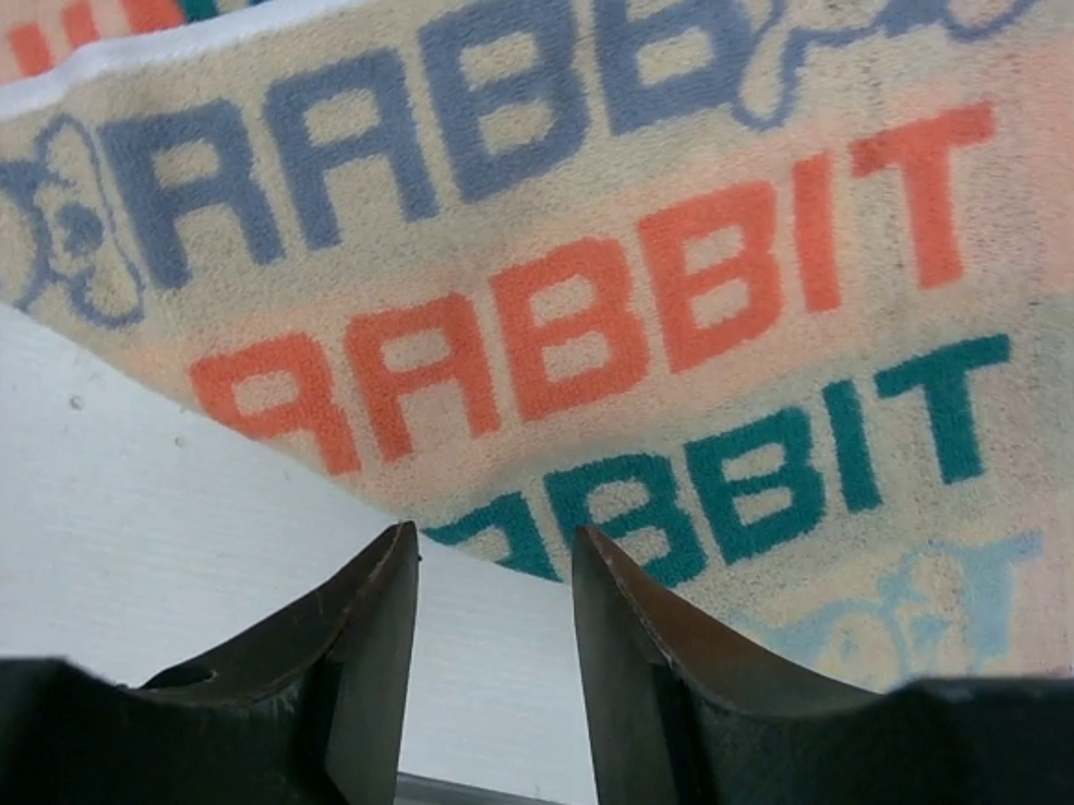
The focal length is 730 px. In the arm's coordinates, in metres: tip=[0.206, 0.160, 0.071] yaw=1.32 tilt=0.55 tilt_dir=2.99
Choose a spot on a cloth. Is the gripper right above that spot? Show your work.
Cloth: at (704, 281)
Going straight down, the gripper lands at: (509, 443)
Offset right in the image ≈ 0.052 m
Offset up in the image ≈ 0.046 m
Image right, in the arm's axes = (cos(yaw), sin(yaw)) = (cos(1.32), sin(1.32)) = (0.248, 0.969)
Image up, in the arm's axes = (-sin(yaw), cos(yaw)) = (-0.969, 0.248)
Move = offset right × image right + offset up × image up = 0.052 × (0.248, 0.969) + 0.046 × (-0.969, 0.248) = (-0.032, 0.062) m
New position = tip + move = (0.206, 0.160) + (-0.032, 0.062) = (0.174, 0.222) m
Distance to move = √((-0.032)² + 0.062²) = 0.070 m
Lined up (within 0.02 m)? 0.070 ≥ 0.02, so no
